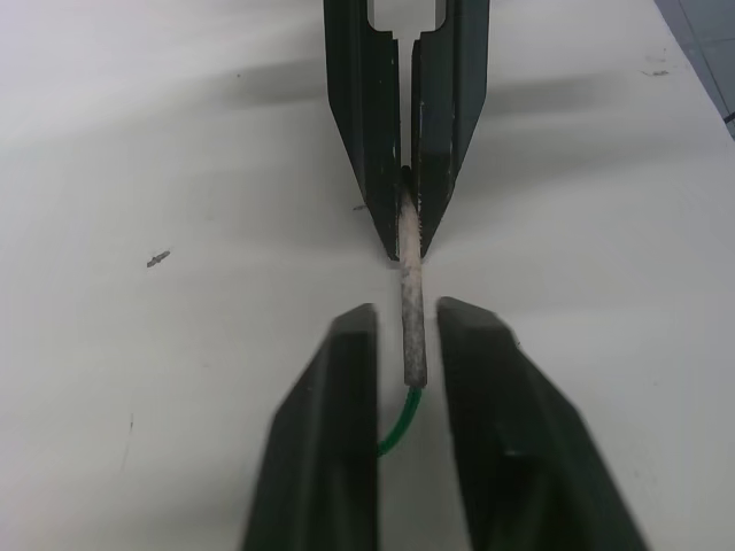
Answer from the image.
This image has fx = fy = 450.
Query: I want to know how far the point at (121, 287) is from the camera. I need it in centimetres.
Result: about 12.4 centimetres
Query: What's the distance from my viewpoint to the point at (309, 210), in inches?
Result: about 4.9 inches
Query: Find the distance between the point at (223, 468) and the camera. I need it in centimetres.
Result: about 9.9 centimetres
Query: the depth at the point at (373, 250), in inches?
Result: about 4.6 inches
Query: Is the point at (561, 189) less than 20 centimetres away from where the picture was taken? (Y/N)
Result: Y
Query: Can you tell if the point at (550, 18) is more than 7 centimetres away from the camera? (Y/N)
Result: Y
